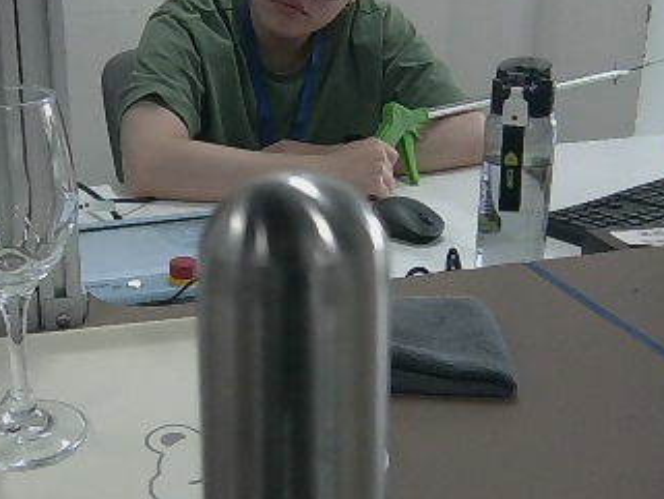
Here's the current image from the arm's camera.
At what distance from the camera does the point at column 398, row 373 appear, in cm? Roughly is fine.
The camera is 61 cm from the point at column 398, row 373.
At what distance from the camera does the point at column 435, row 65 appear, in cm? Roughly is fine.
The camera is 154 cm from the point at column 435, row 65.
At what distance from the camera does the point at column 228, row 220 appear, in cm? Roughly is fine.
The camera is 10 cm from the point at column 228, row 220.
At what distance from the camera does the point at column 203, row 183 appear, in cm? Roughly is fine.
The camera is 131 cm from the point at column 203, row 183.
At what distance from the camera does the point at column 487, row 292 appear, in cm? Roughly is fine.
The camera is 76 cm from the point at column 487, row 292.
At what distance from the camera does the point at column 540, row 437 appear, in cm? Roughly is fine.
The camera is 56 cm from the point at column 540, row 437.
